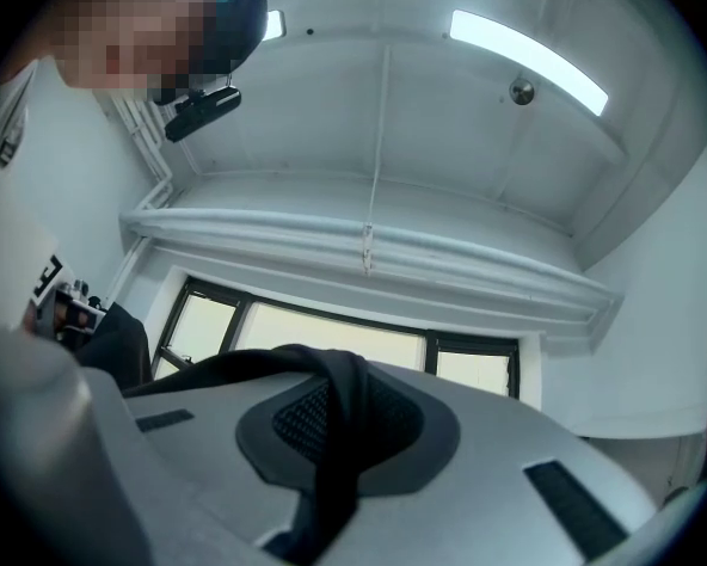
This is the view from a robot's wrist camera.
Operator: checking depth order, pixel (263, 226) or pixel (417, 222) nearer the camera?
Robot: pixel (263, 226)
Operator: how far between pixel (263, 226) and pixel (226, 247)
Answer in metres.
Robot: 0.83 m
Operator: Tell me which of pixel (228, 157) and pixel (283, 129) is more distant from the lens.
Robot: pixel (228, 157)
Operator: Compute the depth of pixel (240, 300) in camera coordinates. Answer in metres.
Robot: 1.58 m
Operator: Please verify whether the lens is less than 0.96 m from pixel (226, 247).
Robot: no
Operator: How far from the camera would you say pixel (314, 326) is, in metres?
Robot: 1.56 m
